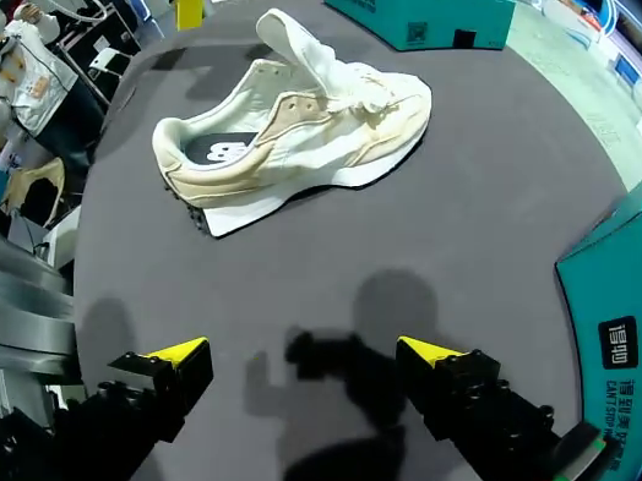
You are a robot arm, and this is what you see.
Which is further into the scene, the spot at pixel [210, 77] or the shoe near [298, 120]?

The spot at pixel [210, 77]

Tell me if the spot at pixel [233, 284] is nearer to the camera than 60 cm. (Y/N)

Y

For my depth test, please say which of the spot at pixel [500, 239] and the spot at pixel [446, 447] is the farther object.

The spot at pixel [500, 239]

